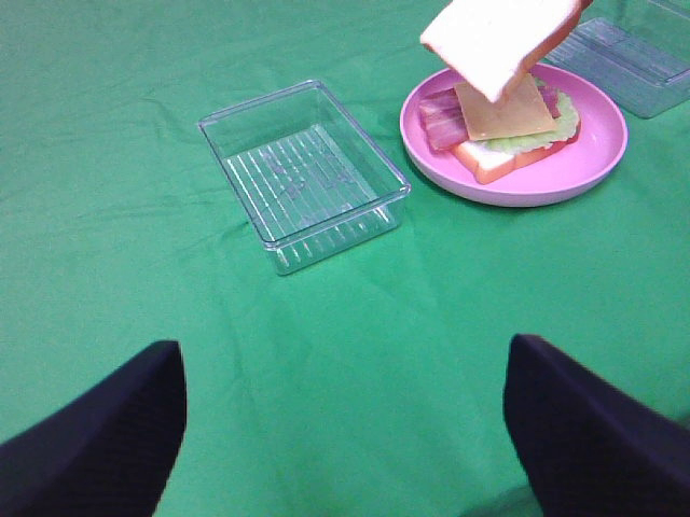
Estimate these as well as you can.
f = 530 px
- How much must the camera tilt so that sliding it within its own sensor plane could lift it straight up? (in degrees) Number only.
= 52
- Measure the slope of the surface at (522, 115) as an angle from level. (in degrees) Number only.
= 6
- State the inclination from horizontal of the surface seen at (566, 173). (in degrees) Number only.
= 3
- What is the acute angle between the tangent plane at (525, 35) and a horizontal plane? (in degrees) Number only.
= 45
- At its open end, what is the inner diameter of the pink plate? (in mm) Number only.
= 200
